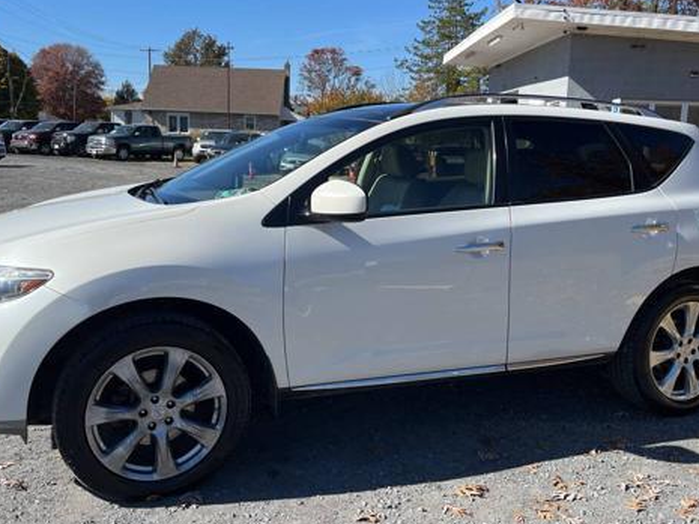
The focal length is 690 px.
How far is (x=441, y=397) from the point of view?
14.3 feet

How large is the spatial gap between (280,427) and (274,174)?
4.73 feet

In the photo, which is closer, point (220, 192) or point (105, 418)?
point (105, 418)

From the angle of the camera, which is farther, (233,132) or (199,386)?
(233,132)

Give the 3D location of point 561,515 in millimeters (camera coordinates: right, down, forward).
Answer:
(937, 1122, 3097)

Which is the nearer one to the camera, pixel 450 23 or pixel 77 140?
pixel 77 140

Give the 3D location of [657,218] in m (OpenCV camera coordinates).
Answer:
(1.71, -0.24, 3.85)

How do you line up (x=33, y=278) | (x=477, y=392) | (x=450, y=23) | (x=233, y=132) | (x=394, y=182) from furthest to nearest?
(x=450, y=23) → (x=233, y=132) → (x=477, y=392) → (x=394, y=182) → (x=33, y=278)

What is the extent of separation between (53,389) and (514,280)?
2242 mm

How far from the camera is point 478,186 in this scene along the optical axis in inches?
141

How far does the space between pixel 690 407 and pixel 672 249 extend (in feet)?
3.18

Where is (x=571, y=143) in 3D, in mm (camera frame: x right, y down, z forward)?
(1240, -663, 3854)

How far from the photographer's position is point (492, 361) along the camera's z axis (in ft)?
11.8

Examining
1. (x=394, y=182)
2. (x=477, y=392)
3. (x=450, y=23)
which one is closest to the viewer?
(x=394, y=182)

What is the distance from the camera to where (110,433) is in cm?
316

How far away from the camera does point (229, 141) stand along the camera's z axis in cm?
3267

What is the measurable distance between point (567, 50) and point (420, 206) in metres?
12.3

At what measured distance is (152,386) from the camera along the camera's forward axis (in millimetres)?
3071

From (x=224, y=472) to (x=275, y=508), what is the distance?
0.41 meters

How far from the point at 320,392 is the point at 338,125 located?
1.47m

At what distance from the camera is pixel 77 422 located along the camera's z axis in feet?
9.67

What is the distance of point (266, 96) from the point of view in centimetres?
6019

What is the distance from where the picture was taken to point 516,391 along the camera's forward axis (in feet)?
14.7
